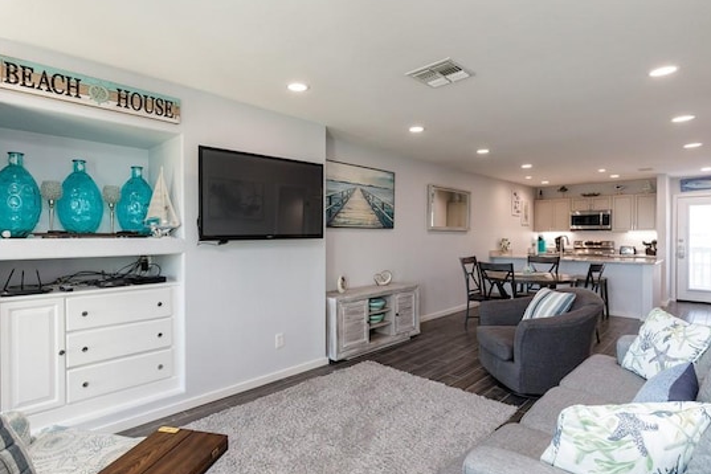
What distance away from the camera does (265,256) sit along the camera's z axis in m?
3.51

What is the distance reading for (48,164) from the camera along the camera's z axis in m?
2.77

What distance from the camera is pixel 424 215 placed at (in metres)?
6.01

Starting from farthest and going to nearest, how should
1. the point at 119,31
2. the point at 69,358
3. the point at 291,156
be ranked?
the point at 291,156 > the point at 69,358 > the point at 119,31

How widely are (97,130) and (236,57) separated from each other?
3.91 feet

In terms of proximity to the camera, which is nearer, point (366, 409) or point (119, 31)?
point (119, 31)

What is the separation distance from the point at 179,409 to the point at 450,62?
3173 mm

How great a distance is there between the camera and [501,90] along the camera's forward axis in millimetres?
3017

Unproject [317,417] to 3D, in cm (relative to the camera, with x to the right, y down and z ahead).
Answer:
(-28, 131, 282)

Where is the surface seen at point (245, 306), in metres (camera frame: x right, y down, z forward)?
(-0.96, 0.60, 3.37)

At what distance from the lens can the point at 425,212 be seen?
6031 mm

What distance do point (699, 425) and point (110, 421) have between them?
3152mm

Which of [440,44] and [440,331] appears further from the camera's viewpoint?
[440,331]

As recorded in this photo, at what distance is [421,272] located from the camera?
19.6 feet

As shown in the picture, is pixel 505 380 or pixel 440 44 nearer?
pixel 440 44

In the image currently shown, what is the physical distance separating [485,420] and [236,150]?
2.84 m

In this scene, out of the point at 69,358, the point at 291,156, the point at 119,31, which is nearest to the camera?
the point at 119,31

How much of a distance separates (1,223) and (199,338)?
1.48 metres

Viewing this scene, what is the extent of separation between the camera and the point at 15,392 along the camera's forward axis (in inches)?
90.7

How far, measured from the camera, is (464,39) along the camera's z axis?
87.5 inches

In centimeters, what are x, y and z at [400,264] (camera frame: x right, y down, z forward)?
(64, 39, 558)

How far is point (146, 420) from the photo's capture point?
2.80 meters

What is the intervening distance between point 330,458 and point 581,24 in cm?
280
